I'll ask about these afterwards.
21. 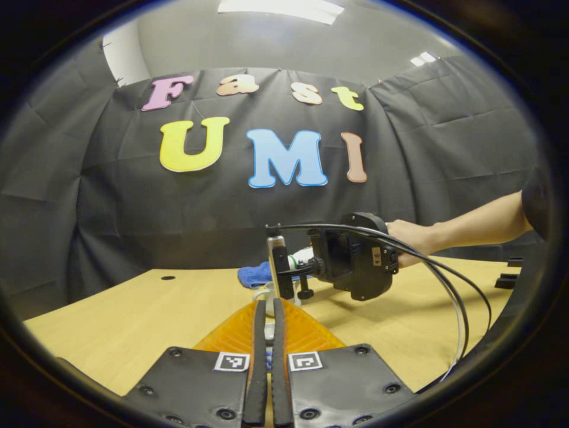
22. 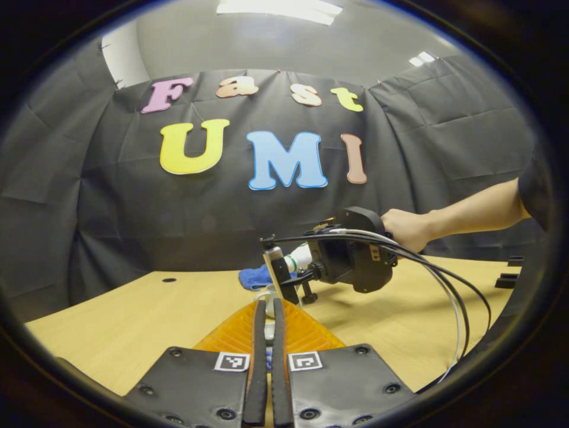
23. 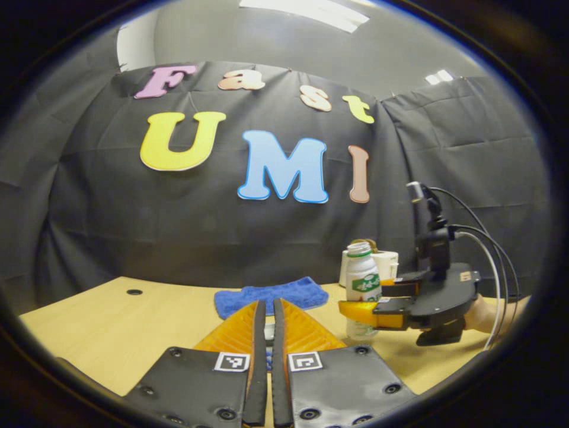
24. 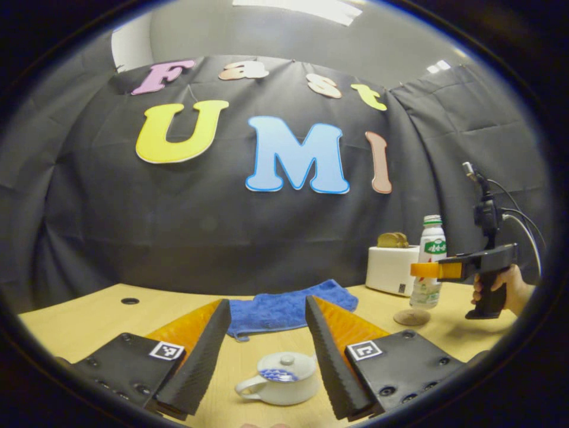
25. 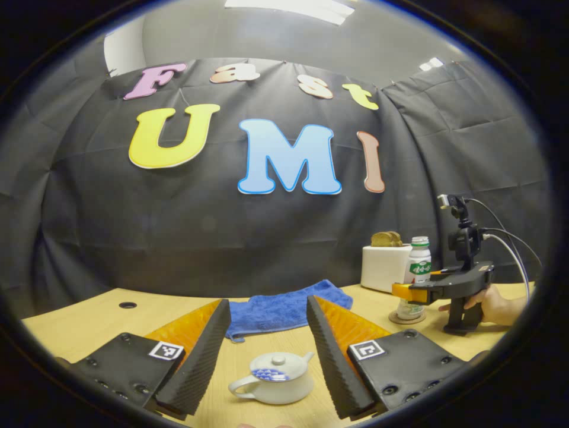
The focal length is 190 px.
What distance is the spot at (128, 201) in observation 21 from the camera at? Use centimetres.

66.2 cm

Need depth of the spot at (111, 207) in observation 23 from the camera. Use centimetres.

51.1 cm

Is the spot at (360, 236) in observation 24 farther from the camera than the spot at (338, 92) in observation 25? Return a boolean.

false

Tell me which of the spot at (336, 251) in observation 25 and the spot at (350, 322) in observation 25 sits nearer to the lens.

the spot at (350, 322) in observation 25

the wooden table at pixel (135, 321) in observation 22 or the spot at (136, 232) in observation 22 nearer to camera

the wooden table at pixel (135, 321) in observation 22

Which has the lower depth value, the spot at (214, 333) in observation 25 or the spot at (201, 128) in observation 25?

the spot at (214, 333) in observation 25

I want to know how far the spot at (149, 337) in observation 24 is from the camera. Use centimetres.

5.8 cm

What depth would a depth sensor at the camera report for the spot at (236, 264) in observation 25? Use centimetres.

55.9 cm

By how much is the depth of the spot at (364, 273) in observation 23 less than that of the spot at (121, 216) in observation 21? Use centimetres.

41.9 cm

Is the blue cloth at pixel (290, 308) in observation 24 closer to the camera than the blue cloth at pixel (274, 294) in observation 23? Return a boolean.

true

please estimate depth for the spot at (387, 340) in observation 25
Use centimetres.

6.0 cm

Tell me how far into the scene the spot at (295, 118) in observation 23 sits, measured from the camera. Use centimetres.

79.4 cm

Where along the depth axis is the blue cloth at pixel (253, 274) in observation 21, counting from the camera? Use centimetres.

58.0 cm

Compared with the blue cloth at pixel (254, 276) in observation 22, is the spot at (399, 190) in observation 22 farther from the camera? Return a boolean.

true

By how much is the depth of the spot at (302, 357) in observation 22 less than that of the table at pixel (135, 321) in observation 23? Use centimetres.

21.2 cm

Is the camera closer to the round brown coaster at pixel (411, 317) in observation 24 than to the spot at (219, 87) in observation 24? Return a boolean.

true

